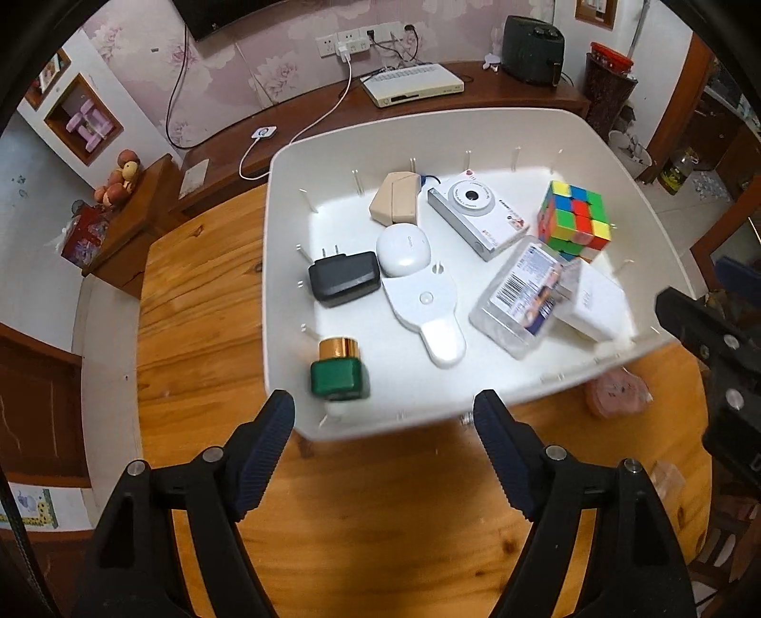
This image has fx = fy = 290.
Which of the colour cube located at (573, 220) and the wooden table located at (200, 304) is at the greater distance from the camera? wooden table
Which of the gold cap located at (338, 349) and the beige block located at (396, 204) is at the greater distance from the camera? beige block
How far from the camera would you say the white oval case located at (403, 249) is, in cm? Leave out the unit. 23.6
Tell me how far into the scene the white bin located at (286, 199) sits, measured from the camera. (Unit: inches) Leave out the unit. 8.9
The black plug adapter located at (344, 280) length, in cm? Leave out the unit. 5.8
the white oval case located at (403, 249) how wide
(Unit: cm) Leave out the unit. 4.5
